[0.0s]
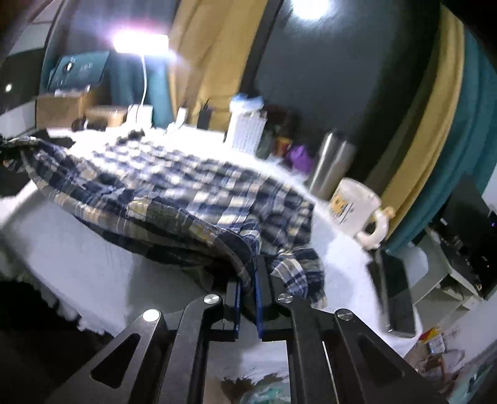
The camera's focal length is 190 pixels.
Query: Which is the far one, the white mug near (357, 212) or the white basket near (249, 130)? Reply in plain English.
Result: Seen from the camera, of the white mug near (357, 212) and the white basket near (249, 130) the further one is the white basket.
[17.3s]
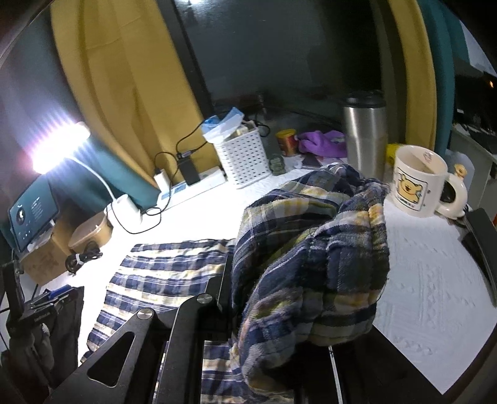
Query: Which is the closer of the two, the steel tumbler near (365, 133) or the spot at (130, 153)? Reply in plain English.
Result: Out of the steel tumbler near (365, 133) and the spot at (130, 153), closest to the camera is the steel tumbler near (365, 133).
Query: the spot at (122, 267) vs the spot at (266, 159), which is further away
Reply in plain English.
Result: Given the spot at (122, 267) and the spot at (266, 159), the farther one from the lens is the spot at (266, 159).
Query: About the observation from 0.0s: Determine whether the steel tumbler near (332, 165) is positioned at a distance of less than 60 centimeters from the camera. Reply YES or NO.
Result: YES
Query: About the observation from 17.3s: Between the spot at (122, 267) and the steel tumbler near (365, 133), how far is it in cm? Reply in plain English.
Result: Between the steel tumbler near (365, 133) and the spot at (122, 267), the distance is 50.1 centimeters.
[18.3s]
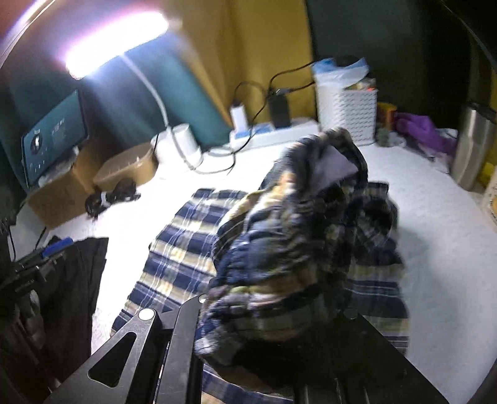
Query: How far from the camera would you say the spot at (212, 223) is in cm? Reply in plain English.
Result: The camera sees the spot at (212, 223) at a depth of 23.1 centimeters.
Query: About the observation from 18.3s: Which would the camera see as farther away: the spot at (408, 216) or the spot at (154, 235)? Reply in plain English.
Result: Of the spot at (408, 216) and the spot at (154, 235), the camera is farther from the spot at (154, 235).
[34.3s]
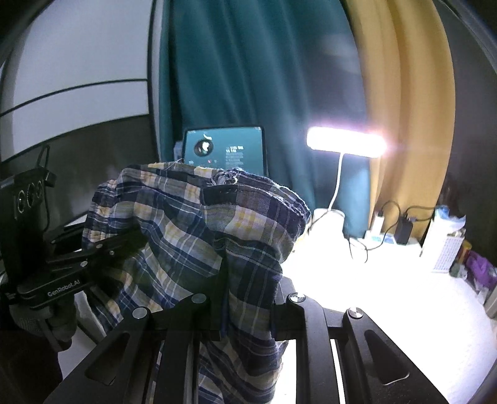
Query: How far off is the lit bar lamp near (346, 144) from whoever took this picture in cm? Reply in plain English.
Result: The z-distance from the camera to the lit bar lamp near (346, 144) is 29.8 centimeters.
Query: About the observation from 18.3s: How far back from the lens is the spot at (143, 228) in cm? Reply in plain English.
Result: Measured from the camera, the spot at (143, 228) is 28.2 centimeters away.
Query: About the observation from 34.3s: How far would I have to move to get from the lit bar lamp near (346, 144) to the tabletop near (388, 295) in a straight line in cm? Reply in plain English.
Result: Between the lit bar lamp near (346, 144) and the tabletop near (388, 295), the distance is 32.1 centimeters.
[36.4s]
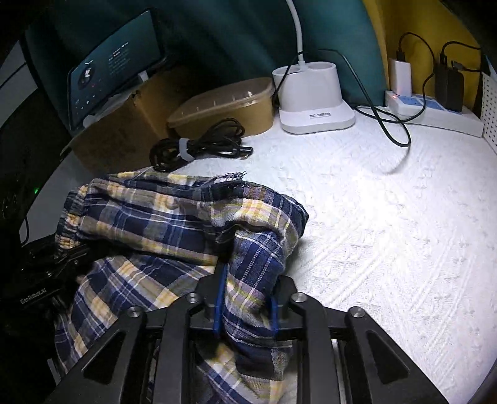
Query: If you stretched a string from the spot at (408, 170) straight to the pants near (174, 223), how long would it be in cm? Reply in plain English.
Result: The spot at (408, 170) and the pants near (174, 223) sit about 20.1 centimeters from each other.
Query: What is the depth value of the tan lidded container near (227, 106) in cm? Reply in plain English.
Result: The picture puts the tan lidded container near (227, 106) at a depth of 19.8 centimeters.
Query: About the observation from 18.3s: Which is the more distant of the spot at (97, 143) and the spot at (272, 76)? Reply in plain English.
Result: When the spot at (97, 143) and the spot at (272, 76) are compared by camera distance, the farther is the spot at (97, 143).
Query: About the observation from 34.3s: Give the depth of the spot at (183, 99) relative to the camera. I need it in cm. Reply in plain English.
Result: The camera is separated from the spot at (183, 99) by 57.2 centimeters.
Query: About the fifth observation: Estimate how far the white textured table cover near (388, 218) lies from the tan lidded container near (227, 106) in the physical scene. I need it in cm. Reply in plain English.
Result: Straight-line distance, the tan lidded container near (227, 106) to the white textured table cover near (388, 218): 19.9 centimeters.
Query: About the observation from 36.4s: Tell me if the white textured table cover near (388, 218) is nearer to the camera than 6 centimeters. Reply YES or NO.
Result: NO
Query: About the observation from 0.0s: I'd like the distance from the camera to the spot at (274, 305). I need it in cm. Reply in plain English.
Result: The camera is separated from the spot at (274, 305) by 7.3 centimeters.
